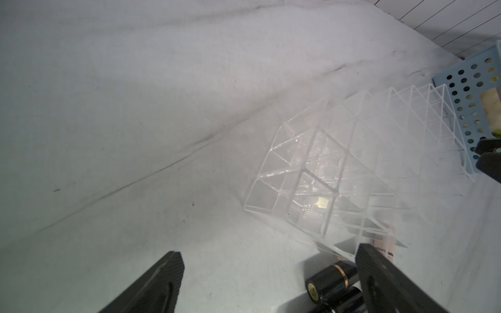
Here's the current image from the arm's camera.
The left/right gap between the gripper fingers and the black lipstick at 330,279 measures 2.4 in to the right.
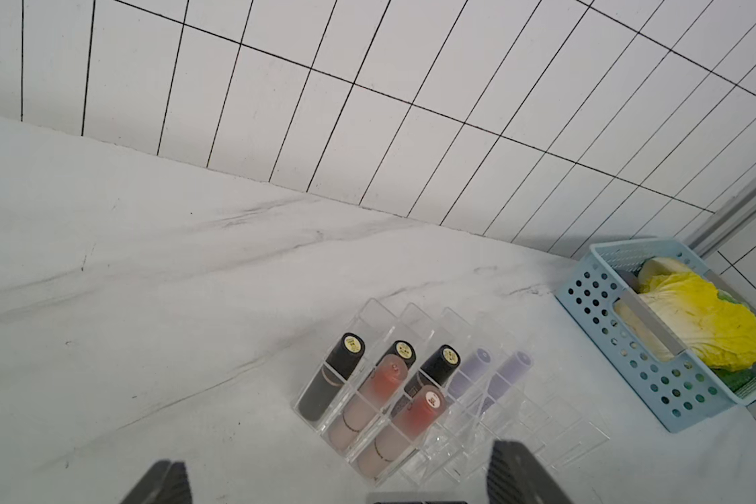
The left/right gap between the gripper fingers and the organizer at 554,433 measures 9.1 in to the right.
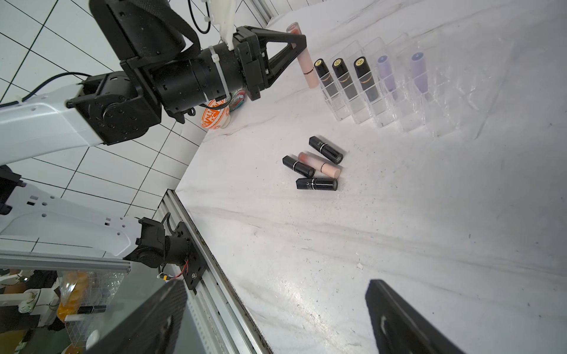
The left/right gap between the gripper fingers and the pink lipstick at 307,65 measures 1.8 in to the right.
